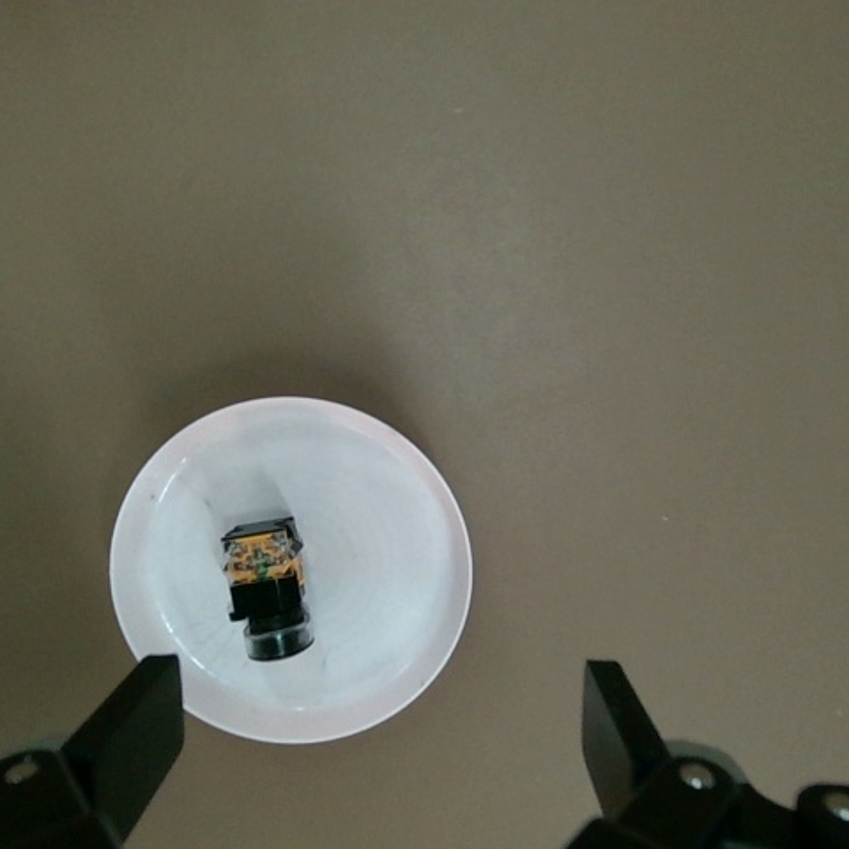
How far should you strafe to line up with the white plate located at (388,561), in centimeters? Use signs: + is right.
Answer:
-1.2
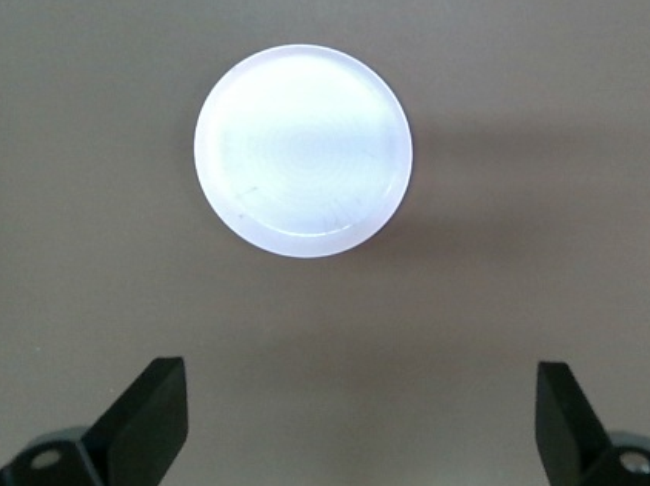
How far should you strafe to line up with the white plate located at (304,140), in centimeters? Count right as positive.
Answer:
-7.4
